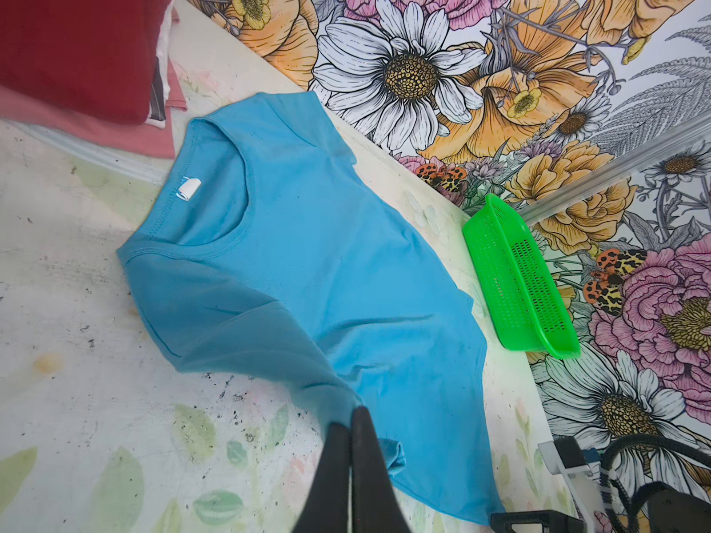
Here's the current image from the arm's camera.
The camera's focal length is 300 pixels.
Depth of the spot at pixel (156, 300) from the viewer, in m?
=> 0.230 m
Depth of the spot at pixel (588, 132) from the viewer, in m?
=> 0.684 m
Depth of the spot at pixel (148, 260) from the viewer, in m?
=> 0.240 m
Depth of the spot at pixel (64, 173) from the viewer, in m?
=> 0.235 m
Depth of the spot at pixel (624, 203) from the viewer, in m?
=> 0.745 m
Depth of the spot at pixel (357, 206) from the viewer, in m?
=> 0.468 m
